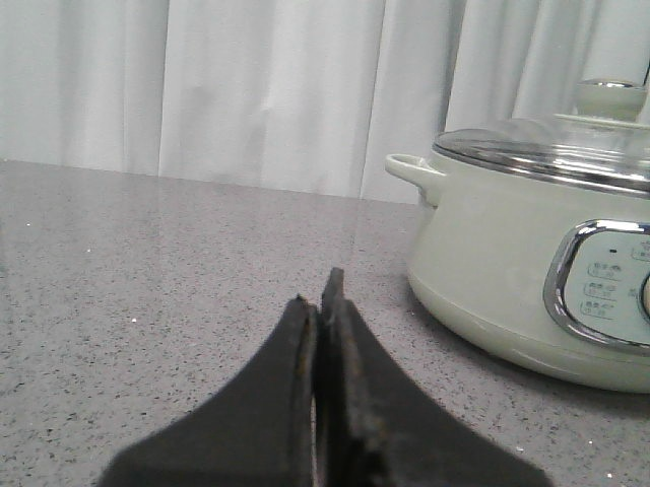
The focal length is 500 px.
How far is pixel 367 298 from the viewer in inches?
16.78

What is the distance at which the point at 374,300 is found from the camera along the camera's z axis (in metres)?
0.423

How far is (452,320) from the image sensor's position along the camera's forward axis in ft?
1.135

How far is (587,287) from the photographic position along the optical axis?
0.283 meters

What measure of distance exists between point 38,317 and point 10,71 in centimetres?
55.3

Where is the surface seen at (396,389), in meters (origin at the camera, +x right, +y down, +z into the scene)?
(0.011, 0.027, 0.079)

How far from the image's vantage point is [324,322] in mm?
125

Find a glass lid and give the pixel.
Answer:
(554, 147)

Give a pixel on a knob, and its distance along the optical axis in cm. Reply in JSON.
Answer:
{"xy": [609, 96], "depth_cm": 35.6}

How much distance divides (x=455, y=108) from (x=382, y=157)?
131mm

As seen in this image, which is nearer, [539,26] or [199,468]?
[199,468]

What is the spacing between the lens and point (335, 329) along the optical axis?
109 mm

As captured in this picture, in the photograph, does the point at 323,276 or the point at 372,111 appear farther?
the point at 372,111

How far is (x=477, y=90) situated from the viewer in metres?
0.746

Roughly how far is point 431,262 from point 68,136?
64.0cm

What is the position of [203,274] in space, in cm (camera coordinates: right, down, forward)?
(-10.8, 4.7, 44.0)

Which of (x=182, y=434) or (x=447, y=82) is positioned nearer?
(x=182, y=434)

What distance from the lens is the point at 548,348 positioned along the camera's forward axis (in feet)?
0.993

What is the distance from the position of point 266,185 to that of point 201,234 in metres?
0.270
